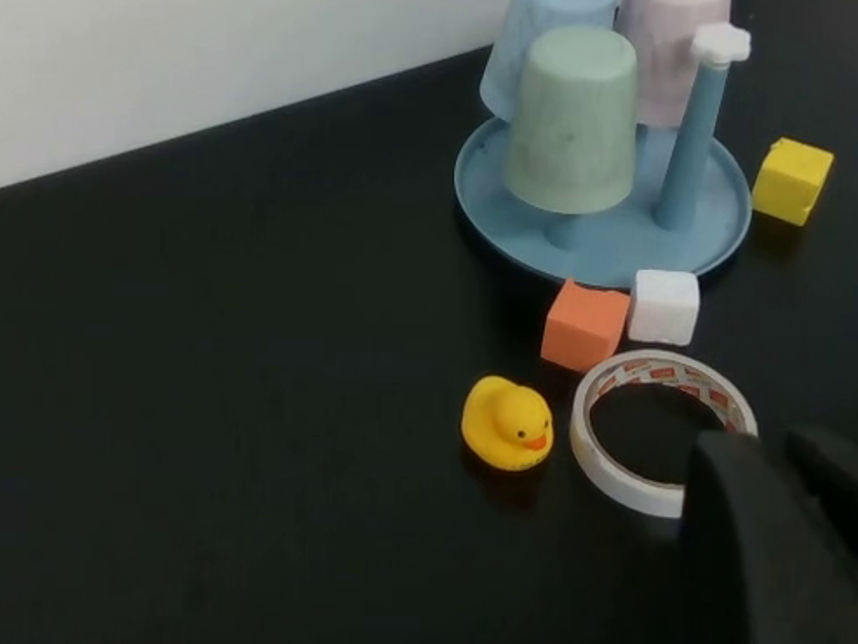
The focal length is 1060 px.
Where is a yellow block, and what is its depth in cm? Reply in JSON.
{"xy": [794, 169], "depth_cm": 65.4}
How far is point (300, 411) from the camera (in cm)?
54.9
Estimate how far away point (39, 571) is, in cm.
48.2
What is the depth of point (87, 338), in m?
0.584
